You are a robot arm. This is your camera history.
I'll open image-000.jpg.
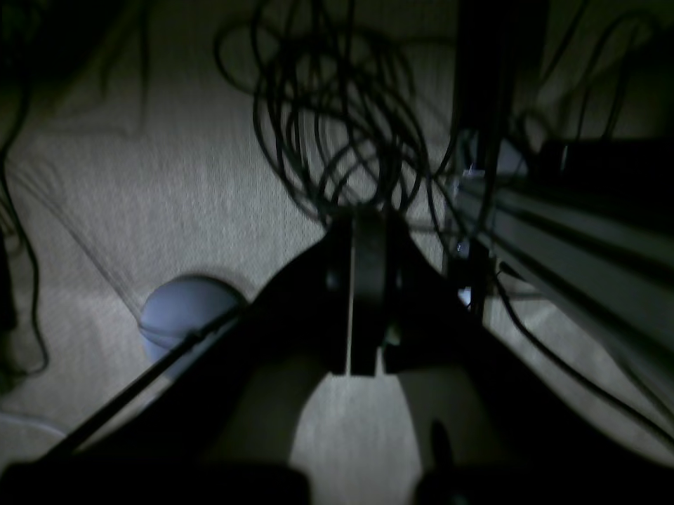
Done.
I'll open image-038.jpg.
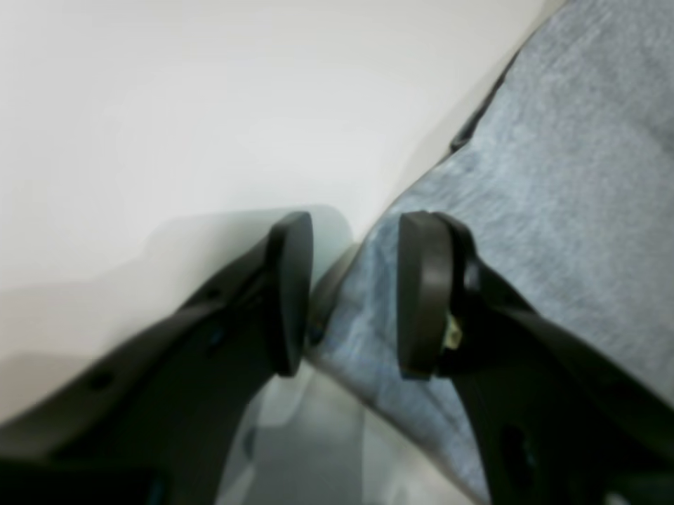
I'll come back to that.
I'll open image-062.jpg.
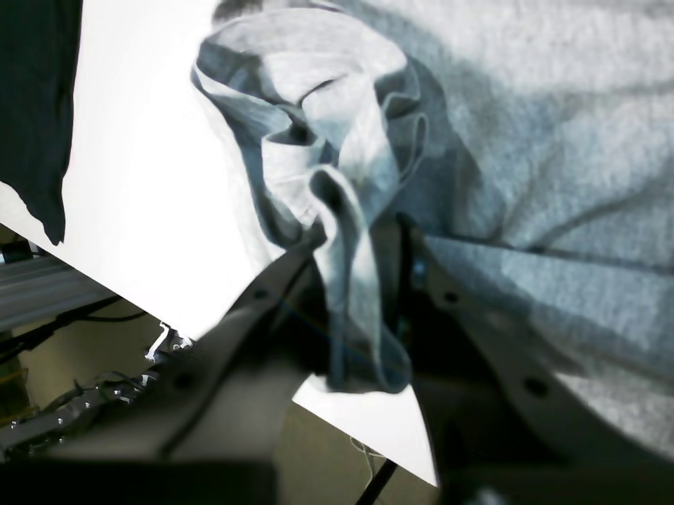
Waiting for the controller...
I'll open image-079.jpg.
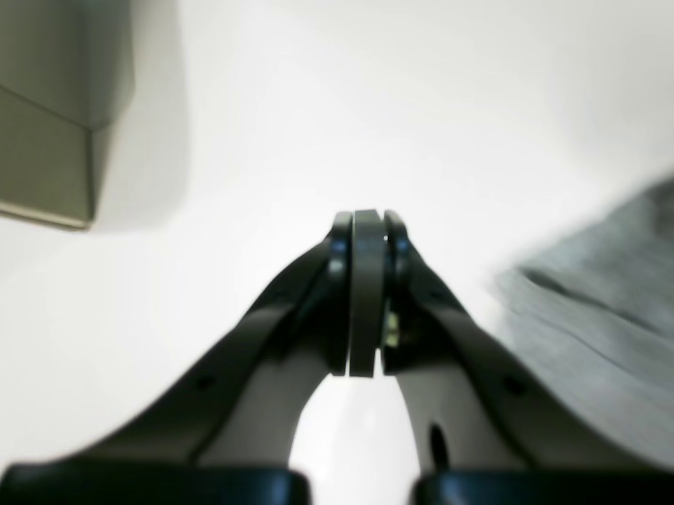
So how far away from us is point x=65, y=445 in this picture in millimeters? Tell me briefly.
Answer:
Somewhere near 341 mm.
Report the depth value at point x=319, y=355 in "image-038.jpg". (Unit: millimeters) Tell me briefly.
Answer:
Maybe 142 mm.
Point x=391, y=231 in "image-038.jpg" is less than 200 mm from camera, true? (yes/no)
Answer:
yes
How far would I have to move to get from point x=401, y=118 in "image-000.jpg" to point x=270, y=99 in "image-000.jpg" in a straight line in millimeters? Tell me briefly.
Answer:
Close to 120 mm.
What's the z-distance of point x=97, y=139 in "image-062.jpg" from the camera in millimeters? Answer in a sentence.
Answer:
I'd say 316 mm.
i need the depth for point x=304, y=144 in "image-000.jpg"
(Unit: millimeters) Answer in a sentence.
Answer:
I'd say 359 mm.
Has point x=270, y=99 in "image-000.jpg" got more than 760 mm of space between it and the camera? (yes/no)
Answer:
no
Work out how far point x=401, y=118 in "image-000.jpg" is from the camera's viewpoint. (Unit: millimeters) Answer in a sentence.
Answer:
Its depth is about 338 mm.
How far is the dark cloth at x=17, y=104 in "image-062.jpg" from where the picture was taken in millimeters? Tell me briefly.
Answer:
Estimated at 364 mm.
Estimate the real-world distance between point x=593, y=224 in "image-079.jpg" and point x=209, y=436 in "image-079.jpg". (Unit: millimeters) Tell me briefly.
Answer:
About 218 mm.
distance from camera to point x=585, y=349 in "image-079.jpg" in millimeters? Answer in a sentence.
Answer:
I'd say 191 mm.
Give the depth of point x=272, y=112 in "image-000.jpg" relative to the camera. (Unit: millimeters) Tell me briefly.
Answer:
Roughly 356 mm.
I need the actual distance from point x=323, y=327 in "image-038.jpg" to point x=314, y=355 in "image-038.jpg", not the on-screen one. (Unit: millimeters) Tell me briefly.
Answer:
Best guess: 11 mm.
